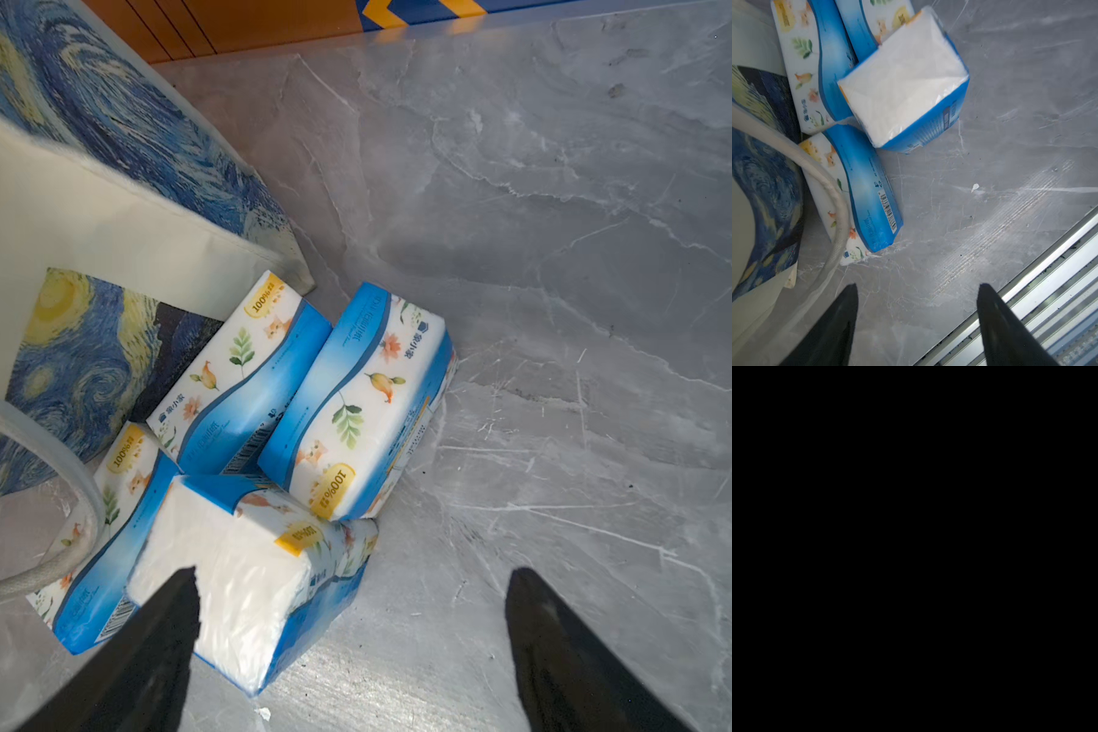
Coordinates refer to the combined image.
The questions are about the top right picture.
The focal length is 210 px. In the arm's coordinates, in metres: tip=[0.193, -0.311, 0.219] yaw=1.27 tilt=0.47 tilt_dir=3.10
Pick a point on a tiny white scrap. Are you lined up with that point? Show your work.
Tiny white scrap: pixel (974, 188)
Where the gripper would land: (938, 215)
Error right in the image ≈ 0.050 m
Error up in the image ≈ 0.037 m
Image right, in the arm's axes = (cos(yaw), sin(yaw)) = (cos(1.27), sin(1.27)) = (0.296, 0.955)
Image up, in the arm's axes = (-sin(yaw), cos(yaw)) = (-0.955, 0.296)
Move = error right * image right + error up * image up = 0.050 * (0.296, 0.955) + 0.037 * (-0.955, 0.296) = (-0.021, 0.059) m
New position = tip + move = (0.193, -0.311) + (-0.021, 0.059) = (0.172, -0.252) m
Distance to move = sqrt((-0.021)^2 + 0.059^2) = 0.063 m
Lined up (within 0.02 m)? 0.063 >= 0.02, so no
